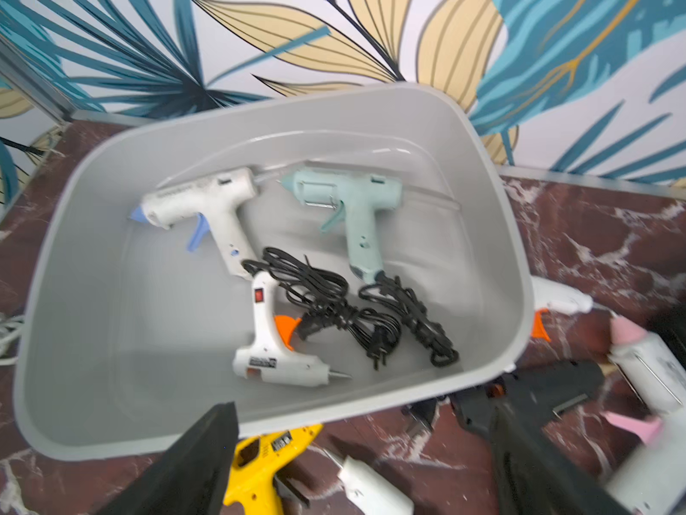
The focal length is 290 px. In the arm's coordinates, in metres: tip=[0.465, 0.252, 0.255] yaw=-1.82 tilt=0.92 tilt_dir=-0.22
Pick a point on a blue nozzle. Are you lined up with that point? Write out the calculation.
Blue nozzle: pixel (138, 214)
Spot straight below the gripper: (369, 412)
Error right in the picture: about -0.297 m
Error up in the picture: about 0.207 m
Picture right, in the arm's axes = (cos(yaw), sin(yaw)) = (cos(-1.82), sin(-1.82)) = (-0.247, -0.969)
Picture up, in the arm's axes = (-sin(yaw), cos(yaw)) = (0.969, -0.247)
Move = error right * picture right + error up * picture up = -0.297 * (-0.247, -0.969) + 0.207 * (0.969, -0.247) = (0.274, 0.237) m
New position = tip + move = (0.465, 0.252) + (0.274, 0.237) = (0.739, 0.489) m
Distance to move = sqrt(0.274^2 + 0.237^2) = 0.362 m
Lined up (within 0.02 m)? 0.362 >= 0.02, so no
